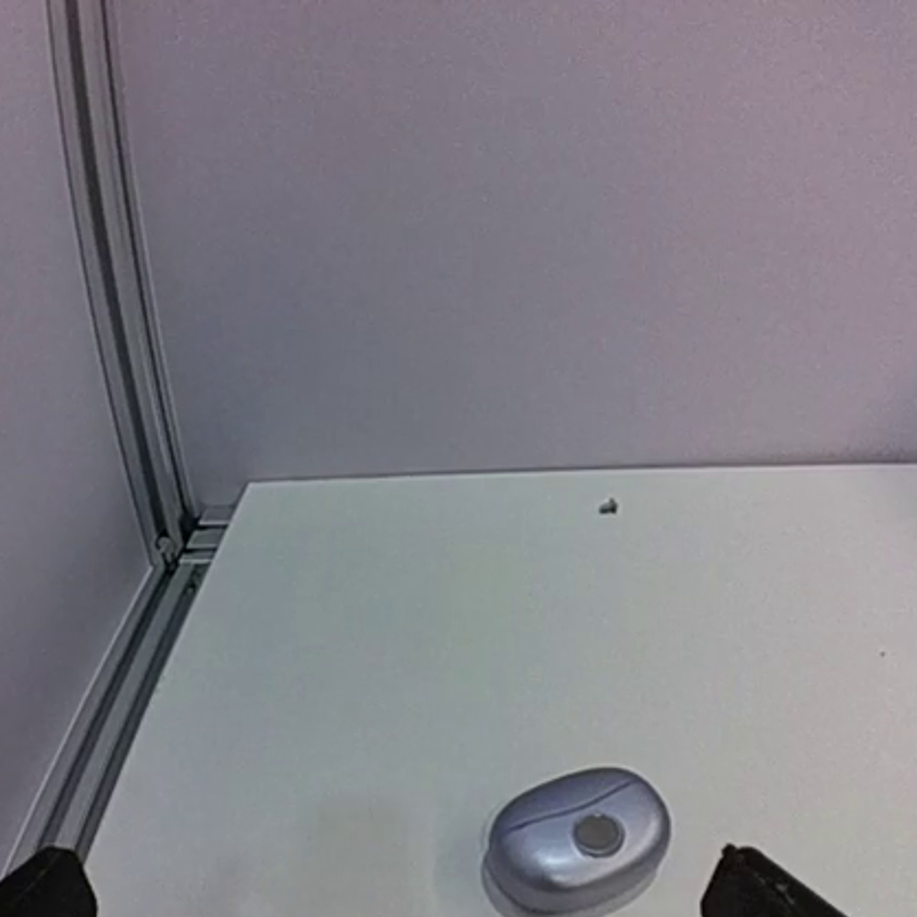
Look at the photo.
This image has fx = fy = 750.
the grey charging case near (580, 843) offset from gripper (L/R):
Right by 59 millimeters.
lens-to-grey charging case distance:
220 millimeters.
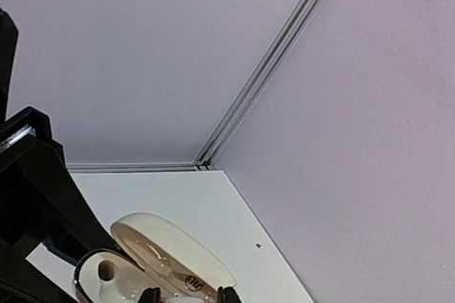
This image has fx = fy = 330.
the charging case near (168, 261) offset from gripper (L/R):
Left by 6 millimeters.
lens-to-charging case distance:
107 millimeters.
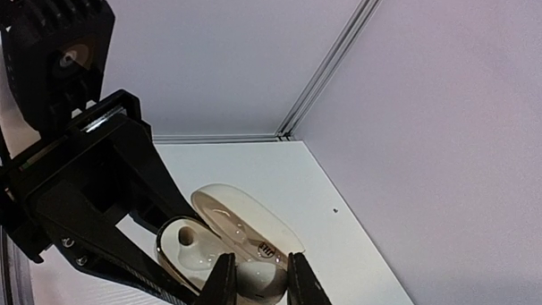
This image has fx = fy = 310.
the white gold-rimmed charging case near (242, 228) offset from gripper (L/R):
Left by 7 millimeters.
lens-to-white gold-rimmed charging case distance:
111 millimeters.
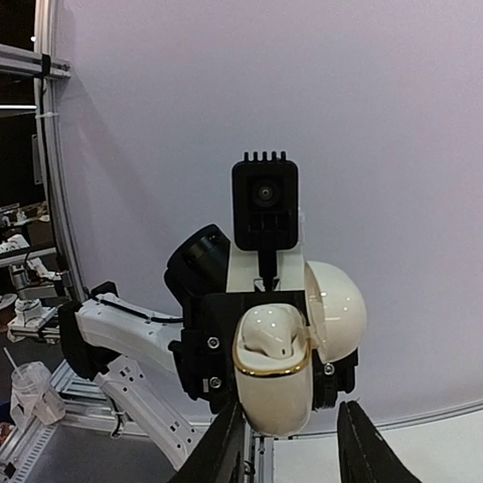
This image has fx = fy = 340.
the white earbud near (270, 326) offset from gripper (L/R):
Left by 5 millimeters.
lens-to-white earbud near (270, 326) distance:
88 millimeters.
